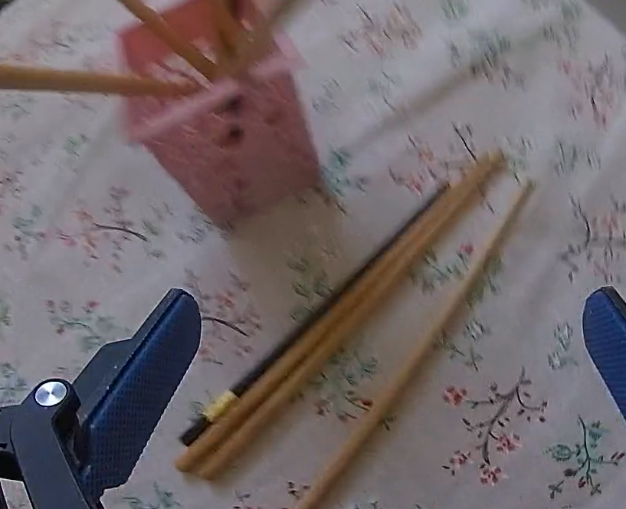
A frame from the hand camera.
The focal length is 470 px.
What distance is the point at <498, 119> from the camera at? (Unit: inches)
Depth: 10.0 in.
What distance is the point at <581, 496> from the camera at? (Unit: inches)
Depth: 7.2 in.
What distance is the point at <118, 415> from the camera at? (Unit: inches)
Depth: 3.1 in.
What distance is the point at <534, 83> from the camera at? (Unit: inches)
Depth: 10.1 in.
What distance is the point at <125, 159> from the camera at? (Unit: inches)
Depth: 11.3 in.
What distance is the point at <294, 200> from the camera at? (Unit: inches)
Depth: 10.2 in.
